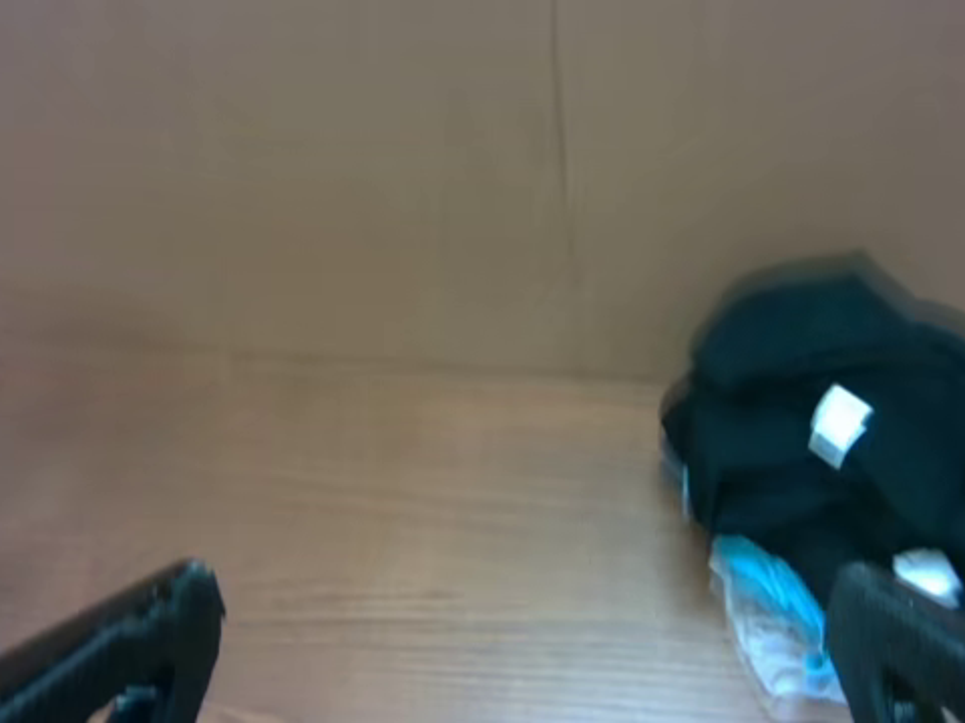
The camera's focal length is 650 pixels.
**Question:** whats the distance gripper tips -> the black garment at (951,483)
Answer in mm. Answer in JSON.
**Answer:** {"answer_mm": 404}

